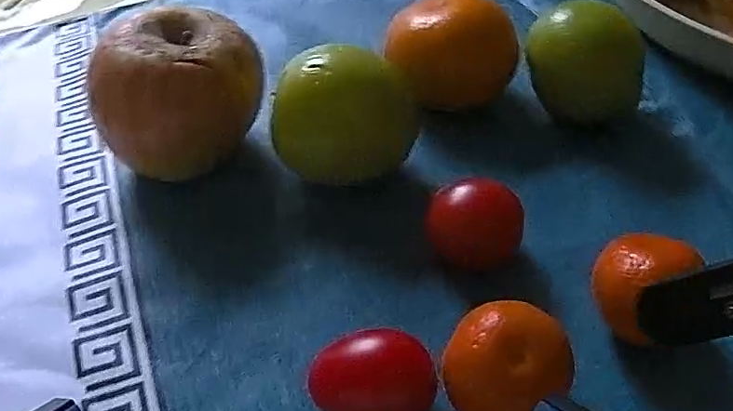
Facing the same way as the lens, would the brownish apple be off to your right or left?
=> left
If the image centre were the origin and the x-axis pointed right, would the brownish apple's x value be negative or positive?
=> negative
